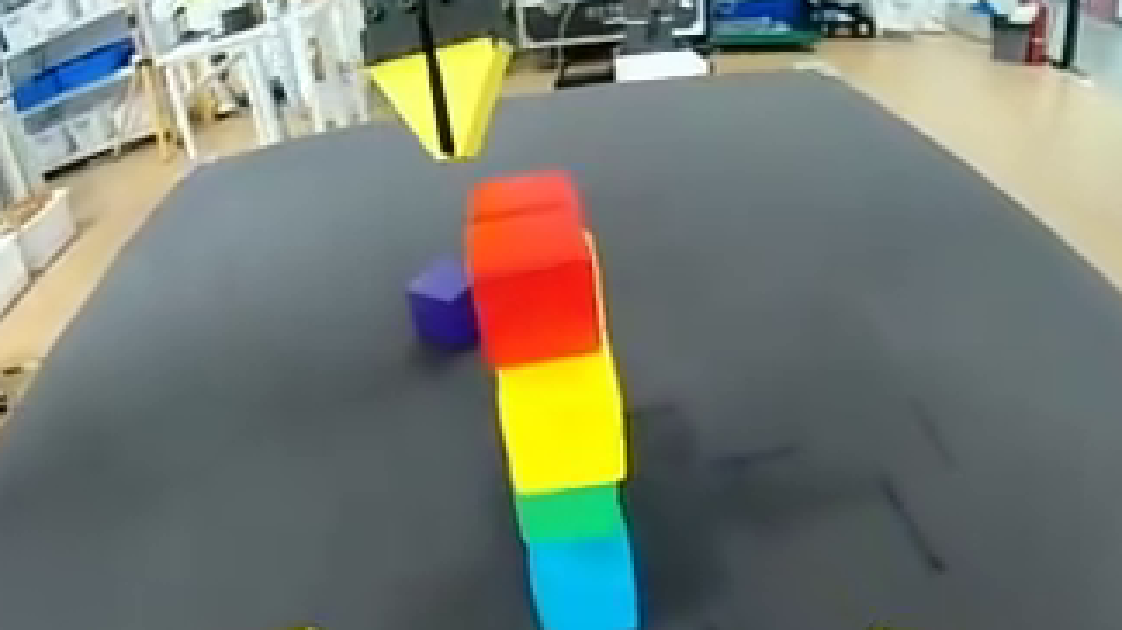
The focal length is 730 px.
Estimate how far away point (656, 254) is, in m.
0.414
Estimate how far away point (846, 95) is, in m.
0.638
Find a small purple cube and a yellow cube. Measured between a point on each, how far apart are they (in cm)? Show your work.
Small purple cube: pixel (441, 299), depth ≈ 33.7 cm
Yellow cube: pixel (566, 437), depth ≈ 18.5 cm
Difference across the image ≈ 8.9 cm
Depth difference = 33.7 − 18.5 = 15.2 cm
Total distance = √(difference across the image² + depth difference²) = √(8.9² + 15.2²) = 17.6 cm
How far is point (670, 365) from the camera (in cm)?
33.3
